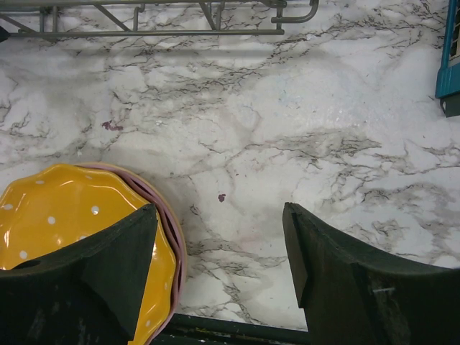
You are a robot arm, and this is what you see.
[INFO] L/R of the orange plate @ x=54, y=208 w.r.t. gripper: left
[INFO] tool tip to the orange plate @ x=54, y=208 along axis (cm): 7.1
